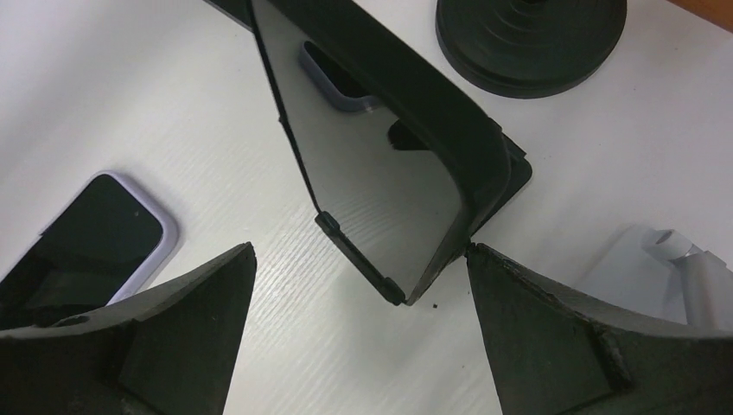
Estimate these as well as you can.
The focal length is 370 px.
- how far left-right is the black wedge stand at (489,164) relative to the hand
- 2.3cm right, roughly.
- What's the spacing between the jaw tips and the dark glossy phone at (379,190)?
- 5.0cm from the fingertips.
